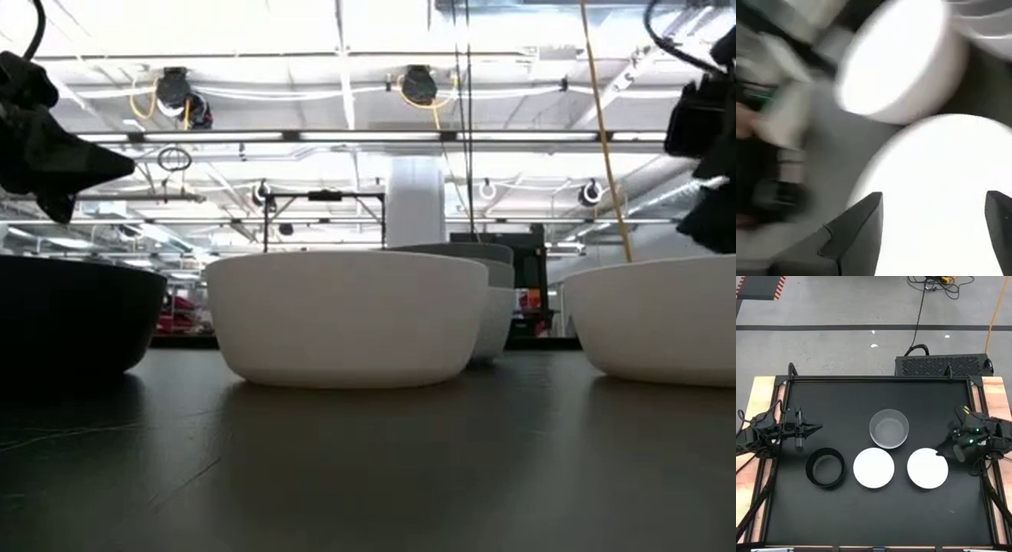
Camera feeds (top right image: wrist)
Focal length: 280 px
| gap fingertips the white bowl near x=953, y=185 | 5.3 in |
